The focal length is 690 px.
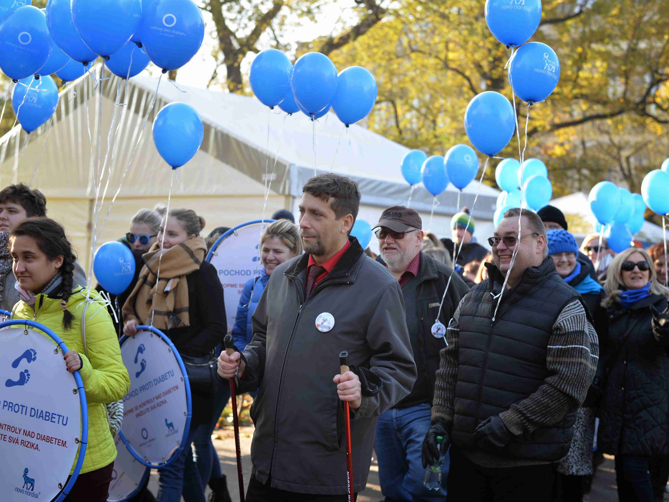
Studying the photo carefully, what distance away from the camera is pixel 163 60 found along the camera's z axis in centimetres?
413

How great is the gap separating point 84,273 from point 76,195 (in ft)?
21.5

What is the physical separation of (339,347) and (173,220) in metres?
2.38

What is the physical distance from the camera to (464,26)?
19.3 m

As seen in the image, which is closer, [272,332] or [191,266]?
[272,332]

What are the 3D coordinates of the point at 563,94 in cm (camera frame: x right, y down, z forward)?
(672, -460, 2002)

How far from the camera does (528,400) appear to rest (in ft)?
10.4

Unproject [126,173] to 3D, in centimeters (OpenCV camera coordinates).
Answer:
(-303, -113, 1007)

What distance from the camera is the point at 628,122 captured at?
21.5 m

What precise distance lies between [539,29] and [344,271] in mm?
21227

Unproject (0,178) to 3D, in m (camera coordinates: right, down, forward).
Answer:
(-5.00, -1.08, 10.40)

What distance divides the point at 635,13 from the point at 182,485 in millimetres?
20273

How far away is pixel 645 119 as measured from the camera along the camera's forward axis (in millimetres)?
20786

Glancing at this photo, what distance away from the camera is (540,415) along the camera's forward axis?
3.16 m

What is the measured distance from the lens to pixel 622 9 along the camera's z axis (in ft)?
66.0

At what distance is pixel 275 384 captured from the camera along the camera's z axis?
9.27 feet

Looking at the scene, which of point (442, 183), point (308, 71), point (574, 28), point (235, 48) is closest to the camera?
point (308, 71)

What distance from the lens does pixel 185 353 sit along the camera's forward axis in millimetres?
4420

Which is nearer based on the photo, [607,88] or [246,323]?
[246,323]

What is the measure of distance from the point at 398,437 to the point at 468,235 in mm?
4114

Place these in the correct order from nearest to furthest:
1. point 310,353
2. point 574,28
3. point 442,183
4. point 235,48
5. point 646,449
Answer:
point 310,353
point 646,449
point 442,183
point 235,48
point 574,28

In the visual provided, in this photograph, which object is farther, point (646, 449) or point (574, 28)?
point (574, 28)

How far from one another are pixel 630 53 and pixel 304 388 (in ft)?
66.9
